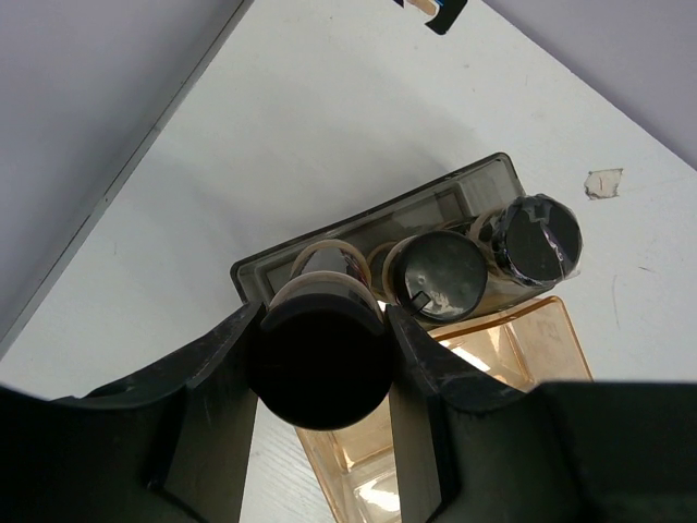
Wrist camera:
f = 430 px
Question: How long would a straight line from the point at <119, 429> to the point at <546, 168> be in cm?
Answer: 31.5 cm

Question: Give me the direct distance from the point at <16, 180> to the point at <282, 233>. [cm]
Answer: 14.9 cm

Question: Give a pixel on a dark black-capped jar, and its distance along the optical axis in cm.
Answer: <321, 381>, 11.4 cm

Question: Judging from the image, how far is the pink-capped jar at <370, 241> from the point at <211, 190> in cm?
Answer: No pink-capped jar in view

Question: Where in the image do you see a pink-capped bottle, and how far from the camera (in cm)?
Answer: Pink-capped bottle not found

